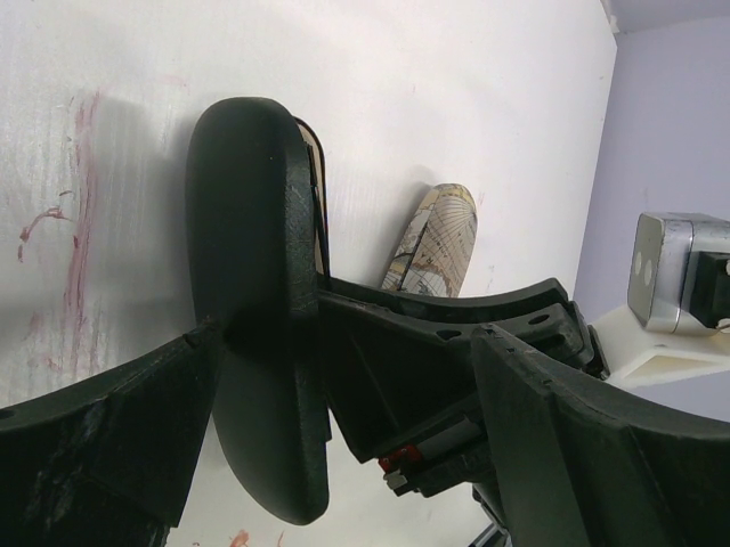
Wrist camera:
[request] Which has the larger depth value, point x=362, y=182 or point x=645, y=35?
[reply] Point x=645, y=35
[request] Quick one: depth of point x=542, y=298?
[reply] 19.1 cm
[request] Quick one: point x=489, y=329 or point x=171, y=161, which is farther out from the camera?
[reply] Point x=171, y=161
